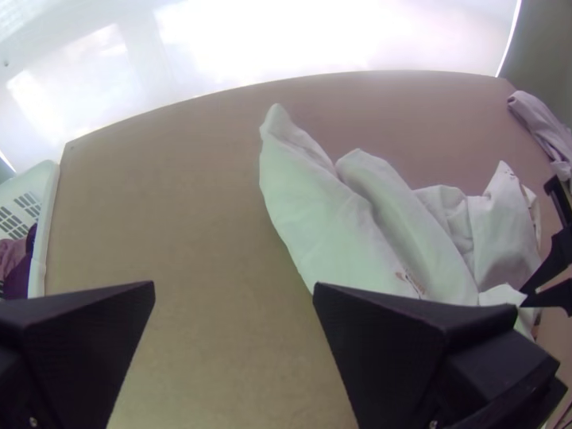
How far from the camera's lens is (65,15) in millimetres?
316

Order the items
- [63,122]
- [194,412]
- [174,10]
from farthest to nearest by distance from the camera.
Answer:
[63,122] > [174,10] > [194,412]

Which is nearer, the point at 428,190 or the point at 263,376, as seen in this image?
the point at 263,376

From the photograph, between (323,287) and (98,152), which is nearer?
(323,287)

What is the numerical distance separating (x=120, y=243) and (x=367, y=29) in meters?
0.751

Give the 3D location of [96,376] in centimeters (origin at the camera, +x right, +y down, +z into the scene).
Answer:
(-4.9, 4.5, 5.1)

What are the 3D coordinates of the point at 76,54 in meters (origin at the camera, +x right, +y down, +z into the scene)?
(-0.450, -0.378, 0.405)

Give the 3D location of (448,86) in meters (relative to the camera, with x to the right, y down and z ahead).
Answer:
(0.383, -0.283, 0.492)

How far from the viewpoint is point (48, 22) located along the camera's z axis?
0.995 ft

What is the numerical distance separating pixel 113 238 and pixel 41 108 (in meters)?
0.539

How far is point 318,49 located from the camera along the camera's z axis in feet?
2.033

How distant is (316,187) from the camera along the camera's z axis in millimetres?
259

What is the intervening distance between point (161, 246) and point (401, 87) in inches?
19.86

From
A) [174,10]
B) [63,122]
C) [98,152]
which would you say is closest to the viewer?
[98,152]

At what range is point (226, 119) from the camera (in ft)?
1.323

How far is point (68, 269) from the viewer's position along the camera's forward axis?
26.9 centimetres

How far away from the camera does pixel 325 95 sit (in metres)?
0.437

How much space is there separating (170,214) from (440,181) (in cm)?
37.1

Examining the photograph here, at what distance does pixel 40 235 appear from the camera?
27.9 cm

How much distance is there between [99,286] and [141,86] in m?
0.517

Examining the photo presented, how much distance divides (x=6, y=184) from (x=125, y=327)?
58.8 cm

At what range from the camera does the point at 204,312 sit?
0.842ft

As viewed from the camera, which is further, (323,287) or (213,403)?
(213,403)
